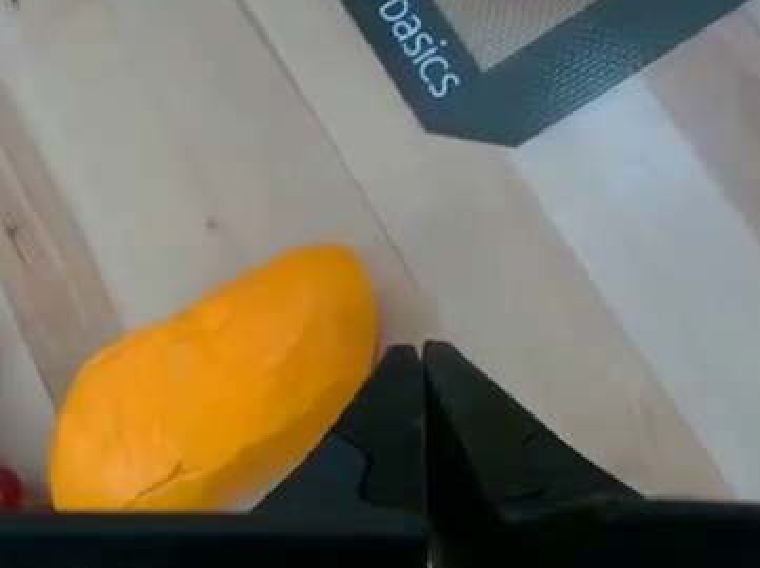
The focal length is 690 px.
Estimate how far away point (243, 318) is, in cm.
18.0
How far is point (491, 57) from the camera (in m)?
0.21
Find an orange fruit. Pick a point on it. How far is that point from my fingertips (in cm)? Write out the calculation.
Where the fingertips would meet: at (416, 381), depth: about 10.9 cm
Orange fruit: at (215, 392), depth: about 17.6 cm
Ahead = object depth - fingertip depth = 17.6 - 10.9 = 6.7 cm
Right of the fingertips: about -4.5 cm
Down from the fingertips: about 1.4 cm
Total distance = sqrt(ahead^2 + right^2 + down^2) = sqrt(6.7^2 + (-4.5)^2 + 1.4^2) = 8.2 cm
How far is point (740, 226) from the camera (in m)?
0.19
